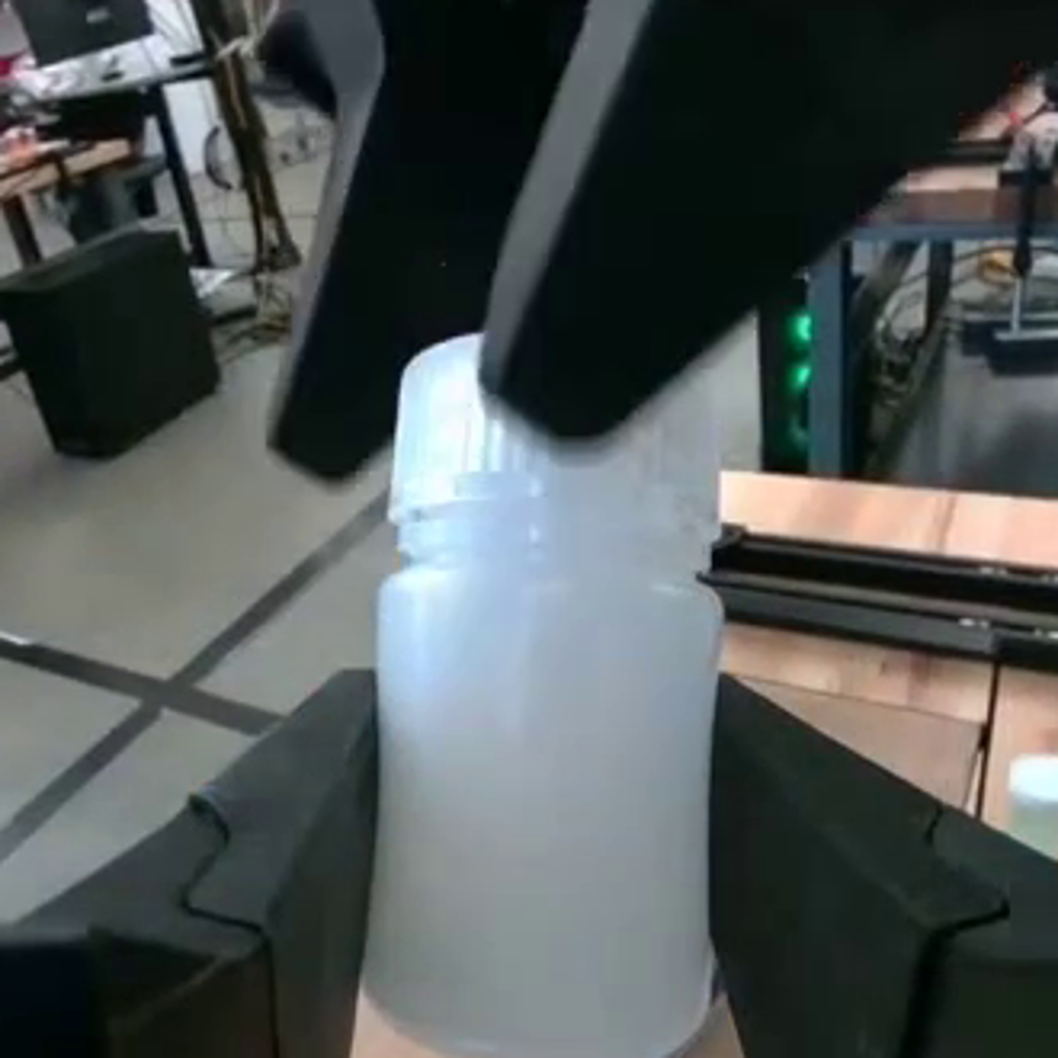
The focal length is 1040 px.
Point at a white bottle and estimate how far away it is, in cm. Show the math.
Pixel: (543, 764)
Endpoints: (379, 700), (712, 712)
Span in pixels = √((712 - 379)² + (712 - 700)²) = 333 px
Actual span ≈ 3.0 cm
Depth = focal length × actual span / span in pixels = 1040 × 3.0 / 333 = 9.4 cm
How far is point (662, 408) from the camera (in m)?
0.094
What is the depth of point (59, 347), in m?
3.186
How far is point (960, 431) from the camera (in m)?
2.138
